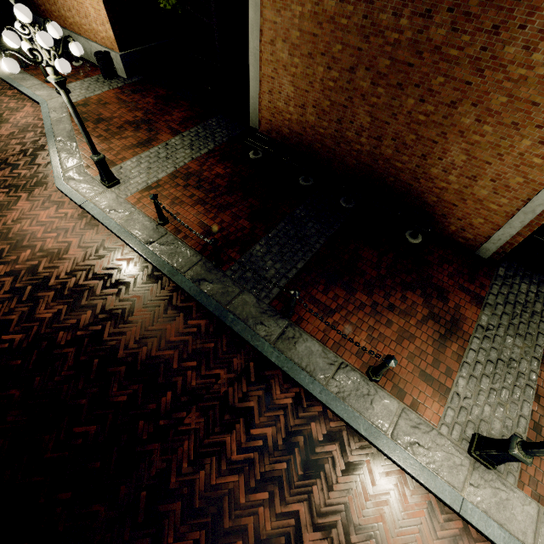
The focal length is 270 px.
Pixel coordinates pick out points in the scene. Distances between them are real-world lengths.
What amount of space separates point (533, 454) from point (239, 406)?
4230mm

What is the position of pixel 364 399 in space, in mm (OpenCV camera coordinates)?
(1650, 2274, 4867)

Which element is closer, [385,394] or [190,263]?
[385,394]

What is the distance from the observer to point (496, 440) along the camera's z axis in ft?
13.7

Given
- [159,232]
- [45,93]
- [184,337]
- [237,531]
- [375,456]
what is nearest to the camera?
[237,531]

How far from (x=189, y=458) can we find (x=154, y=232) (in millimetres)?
4944

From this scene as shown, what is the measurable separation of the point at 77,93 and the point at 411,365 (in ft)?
47.6

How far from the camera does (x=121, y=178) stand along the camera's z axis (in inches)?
311

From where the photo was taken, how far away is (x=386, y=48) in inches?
219

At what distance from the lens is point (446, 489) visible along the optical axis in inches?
165

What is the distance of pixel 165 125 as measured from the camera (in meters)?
9.66

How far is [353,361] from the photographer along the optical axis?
5.25 meters

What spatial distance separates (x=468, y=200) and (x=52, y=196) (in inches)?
424

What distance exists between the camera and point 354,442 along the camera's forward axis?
4.61 metres

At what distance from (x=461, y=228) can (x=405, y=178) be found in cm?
189

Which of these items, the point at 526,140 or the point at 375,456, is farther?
the point at 526,140

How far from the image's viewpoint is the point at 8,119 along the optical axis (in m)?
9.55

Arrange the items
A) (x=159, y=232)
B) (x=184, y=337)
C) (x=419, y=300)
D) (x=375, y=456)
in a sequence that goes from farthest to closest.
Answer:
(x=159, y=232) → (x=419, y=300) → (x=184, y=337) → (x=375, y=456)

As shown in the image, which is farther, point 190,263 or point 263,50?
point 263,50

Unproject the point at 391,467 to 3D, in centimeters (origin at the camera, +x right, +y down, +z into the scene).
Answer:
(195, 319, 443)

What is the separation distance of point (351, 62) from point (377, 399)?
709 cm

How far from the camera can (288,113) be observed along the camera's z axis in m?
7.93

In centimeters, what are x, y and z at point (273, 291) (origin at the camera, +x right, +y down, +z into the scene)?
(3, 42, 603)
